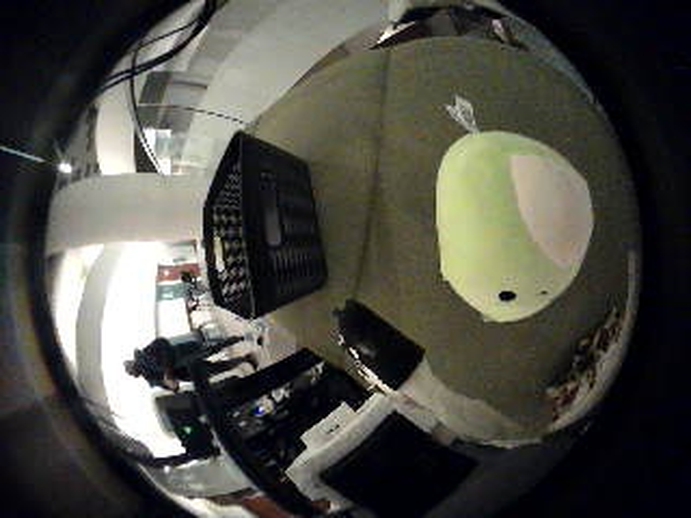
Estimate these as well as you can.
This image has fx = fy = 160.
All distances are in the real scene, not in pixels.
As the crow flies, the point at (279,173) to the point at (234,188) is 9.0 inches.
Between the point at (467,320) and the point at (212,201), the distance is 24.5 inches.
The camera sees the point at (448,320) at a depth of 6.7 inches.
